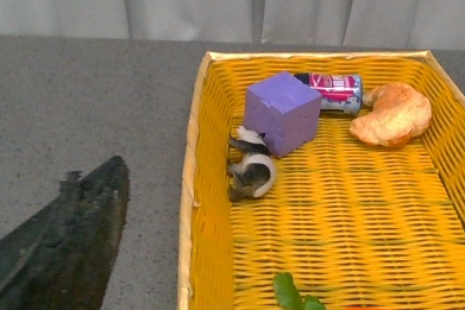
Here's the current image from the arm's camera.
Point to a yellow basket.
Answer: 190,201
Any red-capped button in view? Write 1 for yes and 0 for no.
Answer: 0
